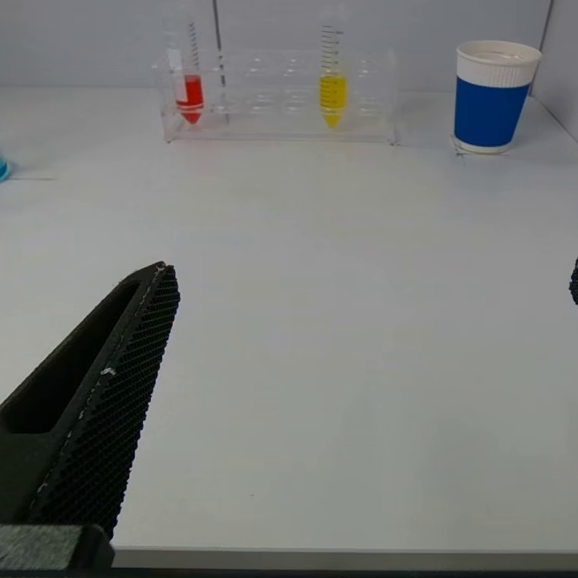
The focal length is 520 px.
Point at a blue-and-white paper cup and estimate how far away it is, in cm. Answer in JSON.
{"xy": [496, 67], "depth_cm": 46.2}
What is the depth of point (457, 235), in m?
0.406
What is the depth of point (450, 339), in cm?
31.4
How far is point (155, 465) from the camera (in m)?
0.244
